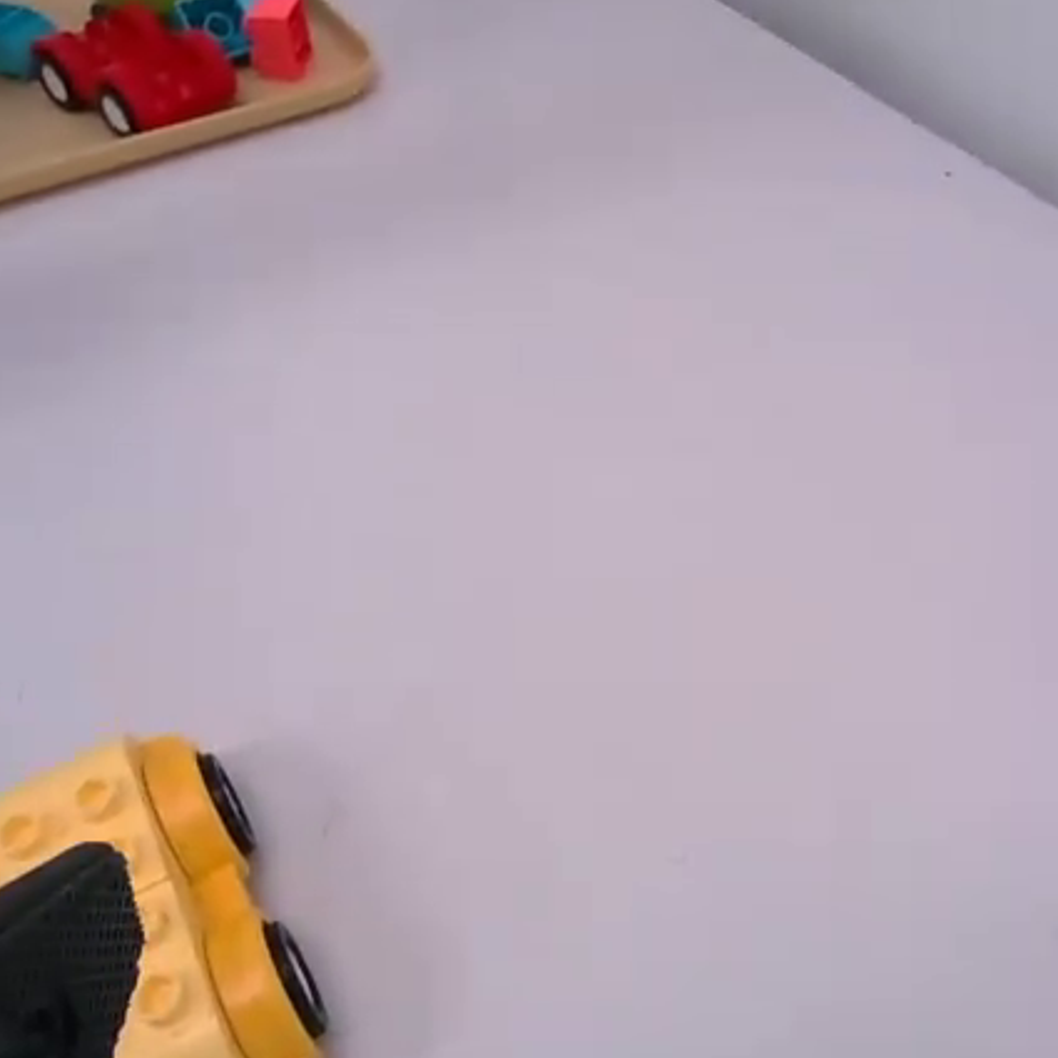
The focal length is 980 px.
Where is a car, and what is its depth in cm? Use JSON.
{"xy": [148, 73], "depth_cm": 44.7}
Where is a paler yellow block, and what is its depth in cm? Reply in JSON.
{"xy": [225, 1026], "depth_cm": 19.0}
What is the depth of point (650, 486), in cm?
32.5
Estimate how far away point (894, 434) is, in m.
0.339
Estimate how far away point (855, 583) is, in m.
0.299
